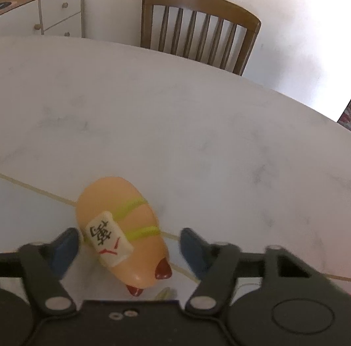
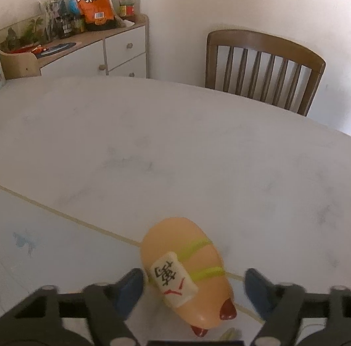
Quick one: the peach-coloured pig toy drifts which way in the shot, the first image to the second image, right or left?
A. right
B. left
A.
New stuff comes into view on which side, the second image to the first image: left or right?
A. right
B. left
A.
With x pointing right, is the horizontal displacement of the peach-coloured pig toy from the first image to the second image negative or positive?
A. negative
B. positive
B.
